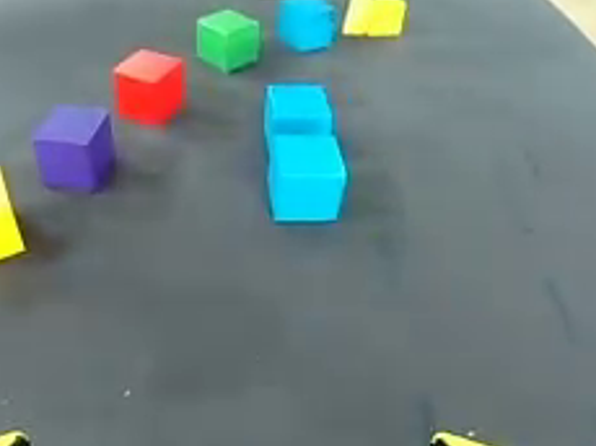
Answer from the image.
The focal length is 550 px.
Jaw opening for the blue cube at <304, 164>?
My estimate is 35 mm.
